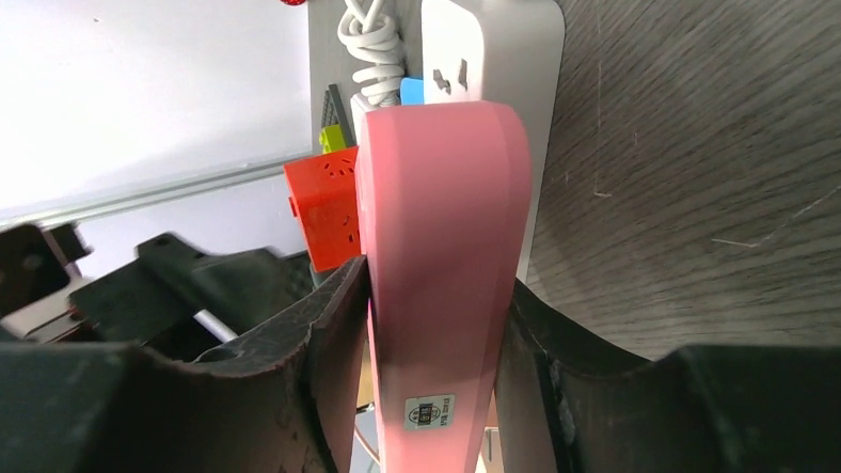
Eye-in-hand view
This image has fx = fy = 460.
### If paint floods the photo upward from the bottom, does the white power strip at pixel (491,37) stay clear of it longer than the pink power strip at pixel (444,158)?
Yes.

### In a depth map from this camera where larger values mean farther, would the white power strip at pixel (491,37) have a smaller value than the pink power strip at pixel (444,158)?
No.

